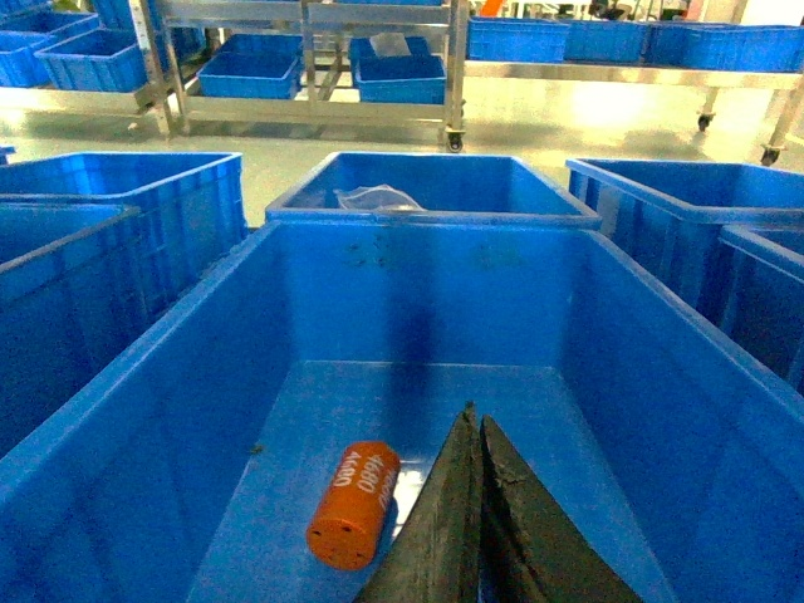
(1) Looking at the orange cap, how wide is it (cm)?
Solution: 4.1 centimeters
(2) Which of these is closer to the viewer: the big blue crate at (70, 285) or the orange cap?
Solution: the orange cap
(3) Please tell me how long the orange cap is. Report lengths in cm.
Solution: 8.6 centimeters
